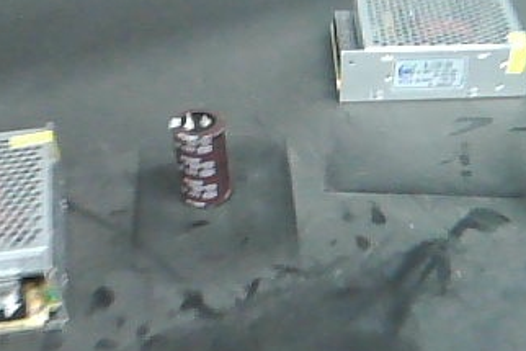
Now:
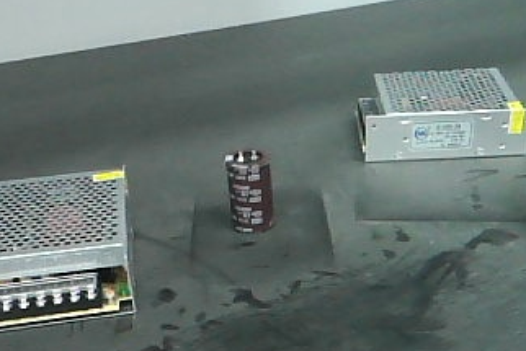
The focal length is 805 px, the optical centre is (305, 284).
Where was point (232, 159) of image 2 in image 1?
[179, 124]
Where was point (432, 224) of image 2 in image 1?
[412, 198]
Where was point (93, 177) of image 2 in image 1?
[14, 140]
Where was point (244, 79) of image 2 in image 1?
out of view
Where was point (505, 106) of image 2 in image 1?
[506, 40]
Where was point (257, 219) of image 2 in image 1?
[210, 193]
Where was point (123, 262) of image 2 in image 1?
[48, 269]
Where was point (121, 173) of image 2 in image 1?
[48, 135]
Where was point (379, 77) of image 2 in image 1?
out of view
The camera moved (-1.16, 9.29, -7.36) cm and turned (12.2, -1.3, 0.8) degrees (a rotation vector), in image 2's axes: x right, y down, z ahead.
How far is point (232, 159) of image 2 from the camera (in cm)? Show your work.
Same point in image 1: (179, 124)
Lens distortion: small
Corrected for the turn = (179, 124) rotated by (-12.2, 1.3, -0.8) degrees = (199, 299)
Shift in y = 299 - 159 = 140 px
Pixels from centre = 299 - 284 = 15 px
Depth = (focal length · move down - pixels from centre · move ahead) / shift = (805 · 9.29 - 15 · (-7.36)) / 140 = (7478.45 - (-110.4)) / 140 = 7588.85 / 140 = 54.2 cm
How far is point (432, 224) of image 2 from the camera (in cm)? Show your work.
Same point in image 1: (412, 198)
Lens distortion: small
Corrected for the turn = (412, 198) rotated by (-12.2, 1.3, -0.8) degrees = (431, 368)
Shift in y = 368 - 224 = 144 px
Pixels from centre = 368 - 284 = 84 px
Depth = (focal length · move down - pixels from centre · move ahead) / shift = (805 · 9.29 - 84 · (-7.36)) / 144 = (7478.45 - (-618.24)) / 144 = 8096.69 / 144 = 56.2 cm
